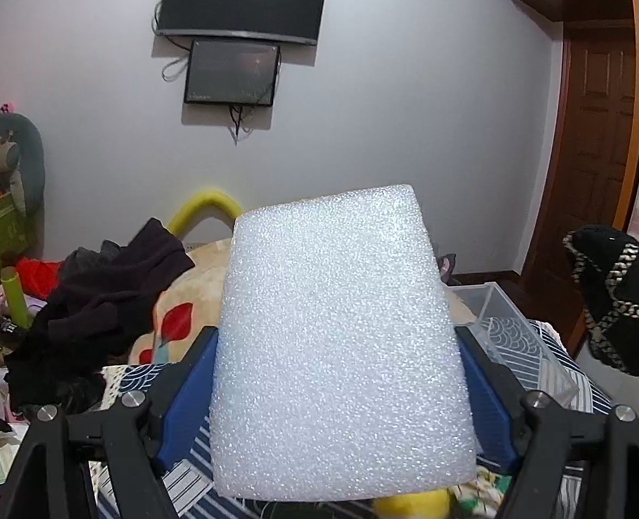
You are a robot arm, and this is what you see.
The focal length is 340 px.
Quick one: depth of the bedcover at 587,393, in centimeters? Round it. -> 26 centimeters, roughly.
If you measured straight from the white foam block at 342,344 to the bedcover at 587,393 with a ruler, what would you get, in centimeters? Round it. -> My estimate is 35 centimeters.
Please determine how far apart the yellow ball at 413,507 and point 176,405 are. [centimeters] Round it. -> Close to 15 centimeters.
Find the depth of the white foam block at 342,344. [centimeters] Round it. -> Its depth is about 10 centimeters.
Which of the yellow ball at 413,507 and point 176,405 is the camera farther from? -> It would be the yellow ball at 413,507.
